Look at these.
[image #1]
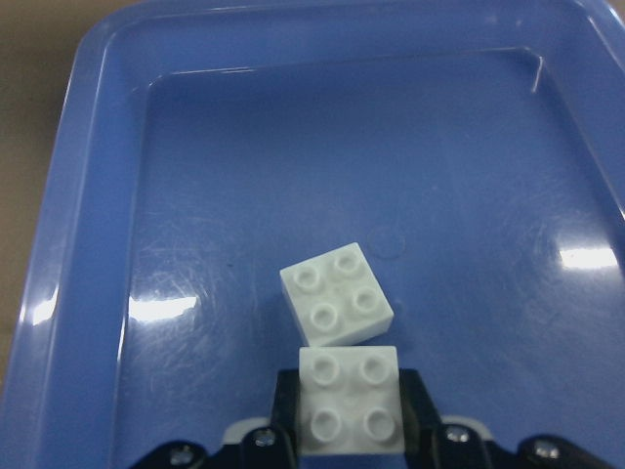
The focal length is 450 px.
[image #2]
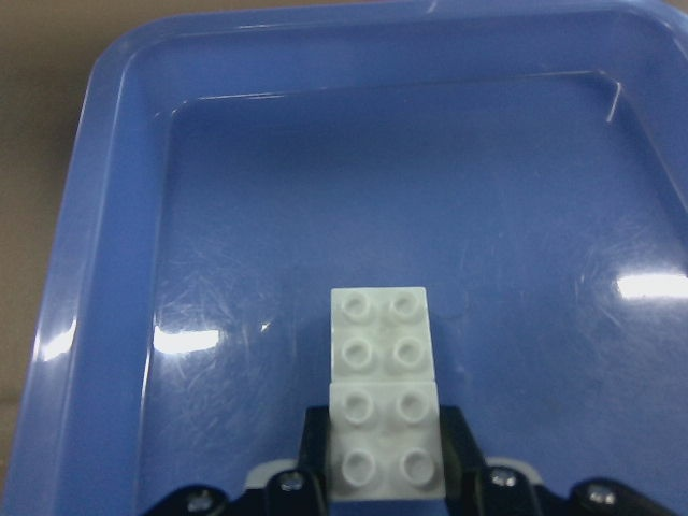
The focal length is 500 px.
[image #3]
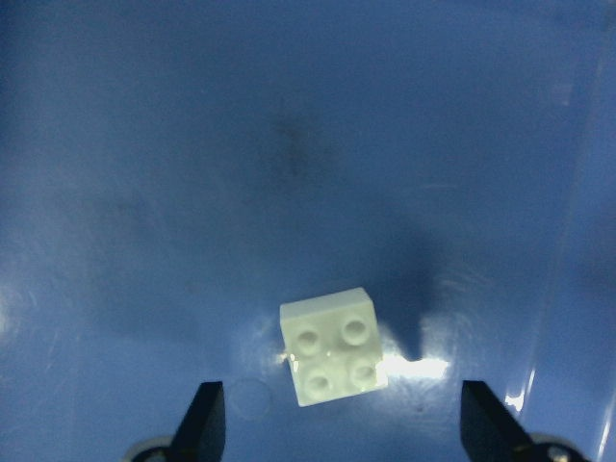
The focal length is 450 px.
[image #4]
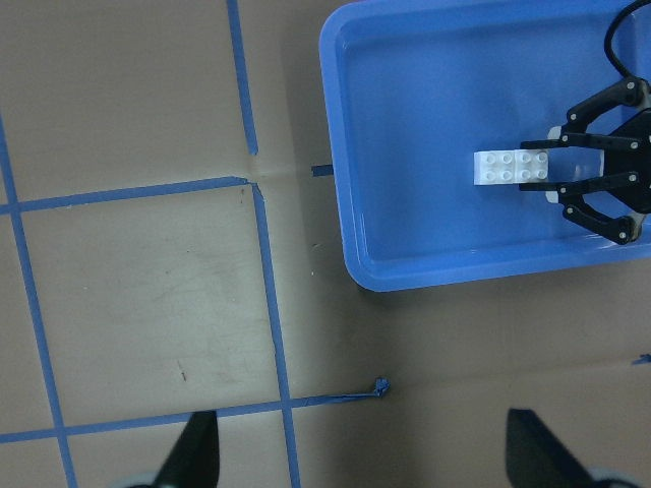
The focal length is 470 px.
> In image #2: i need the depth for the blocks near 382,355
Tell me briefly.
Looks like 15.5 centimeters.
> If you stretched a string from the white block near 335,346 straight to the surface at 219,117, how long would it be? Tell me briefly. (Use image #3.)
Straight line: 9.2 centimeters.
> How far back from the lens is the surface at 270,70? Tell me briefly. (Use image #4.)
Estimated at 45.4 centimeters.
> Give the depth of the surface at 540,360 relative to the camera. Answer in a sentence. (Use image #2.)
The surface at 540,360 sits about 17.6 centimeters away.
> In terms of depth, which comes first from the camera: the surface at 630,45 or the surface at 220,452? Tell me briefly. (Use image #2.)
Going with the surface at 220,452.
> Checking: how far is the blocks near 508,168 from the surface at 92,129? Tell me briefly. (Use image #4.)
40.3 centimeters or so.
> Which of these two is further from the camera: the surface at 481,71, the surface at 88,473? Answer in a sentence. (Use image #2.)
The more distant is the surface at 481,71.
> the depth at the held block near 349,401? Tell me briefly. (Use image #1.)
14.3 centimeters from the camera.
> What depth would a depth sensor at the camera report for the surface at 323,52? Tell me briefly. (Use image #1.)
Estimated at 24.8 centimeters.
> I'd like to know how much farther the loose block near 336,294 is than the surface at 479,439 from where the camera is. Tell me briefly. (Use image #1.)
Around 5.1 centimeters deeper.
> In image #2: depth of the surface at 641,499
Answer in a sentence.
It's roughly 10.2 centimeters from the lens.
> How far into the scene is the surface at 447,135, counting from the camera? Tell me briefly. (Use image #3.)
16.9 centimeters.
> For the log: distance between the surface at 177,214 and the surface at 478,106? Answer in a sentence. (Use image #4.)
They're about 31.6 centimeters apart.
